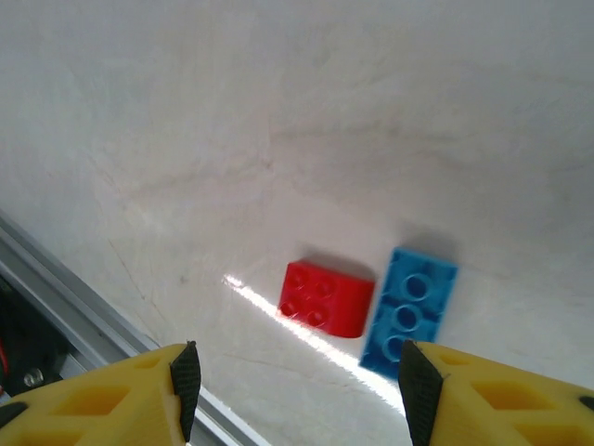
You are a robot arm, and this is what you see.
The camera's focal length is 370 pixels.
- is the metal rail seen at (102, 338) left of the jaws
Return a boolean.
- True
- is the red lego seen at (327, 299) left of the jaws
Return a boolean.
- False
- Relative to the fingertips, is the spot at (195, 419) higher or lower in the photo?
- Lower.
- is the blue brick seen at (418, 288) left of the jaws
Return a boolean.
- False
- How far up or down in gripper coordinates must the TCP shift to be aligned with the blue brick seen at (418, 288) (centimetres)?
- 3.4 cm down.
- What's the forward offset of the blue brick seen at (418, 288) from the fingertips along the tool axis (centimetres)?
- Roughly 7.8 cm.
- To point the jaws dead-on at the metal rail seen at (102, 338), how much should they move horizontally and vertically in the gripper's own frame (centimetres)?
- 14.8 cm left and 12.9 cm down.
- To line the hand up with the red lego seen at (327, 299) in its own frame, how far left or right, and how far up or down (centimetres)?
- 1.7 cm right and 5.1 cm down.
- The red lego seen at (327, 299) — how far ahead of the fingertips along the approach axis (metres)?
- Roughly 0.091 m.
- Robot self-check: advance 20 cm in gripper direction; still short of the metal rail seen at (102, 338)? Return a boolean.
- False
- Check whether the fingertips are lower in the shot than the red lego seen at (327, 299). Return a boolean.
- True.
